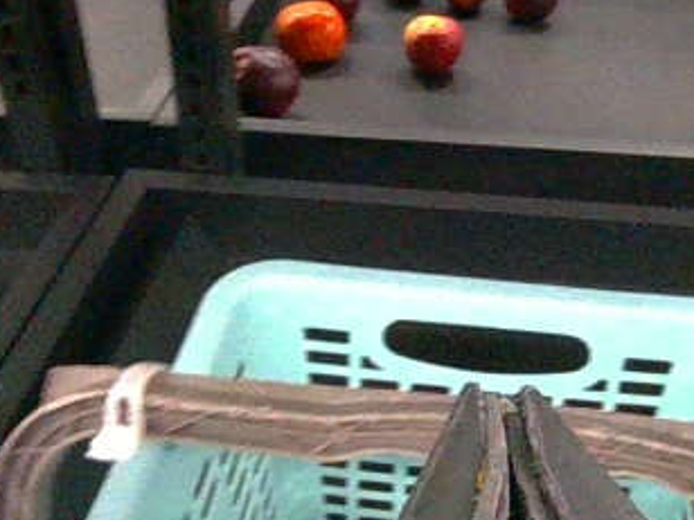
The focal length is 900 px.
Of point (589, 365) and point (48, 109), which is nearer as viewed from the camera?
point (589, 365)

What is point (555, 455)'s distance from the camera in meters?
0.084

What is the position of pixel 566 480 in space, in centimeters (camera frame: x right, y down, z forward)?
(2.0, 2.0, 8.0)

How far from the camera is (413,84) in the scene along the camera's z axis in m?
1.100

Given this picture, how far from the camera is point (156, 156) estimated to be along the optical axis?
34.44 inches

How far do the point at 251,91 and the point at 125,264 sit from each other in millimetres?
318

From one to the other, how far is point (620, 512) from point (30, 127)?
0.791 meters

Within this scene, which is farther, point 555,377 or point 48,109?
point 48,109

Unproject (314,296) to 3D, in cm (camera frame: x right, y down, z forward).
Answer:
(-1.6, 1.8, 46.2)

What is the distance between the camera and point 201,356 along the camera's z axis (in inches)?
16.67

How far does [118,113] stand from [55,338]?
31.3cm

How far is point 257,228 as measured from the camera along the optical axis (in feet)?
2.549

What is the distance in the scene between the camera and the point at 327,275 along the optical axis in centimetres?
46.4

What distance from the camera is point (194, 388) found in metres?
0.249

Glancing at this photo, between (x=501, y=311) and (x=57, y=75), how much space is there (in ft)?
1.647

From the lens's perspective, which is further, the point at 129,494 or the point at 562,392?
the point at 562,392

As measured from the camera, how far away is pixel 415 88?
1.094m

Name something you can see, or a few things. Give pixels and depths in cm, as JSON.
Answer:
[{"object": "basket", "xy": [688, 325], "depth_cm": 42.9}]
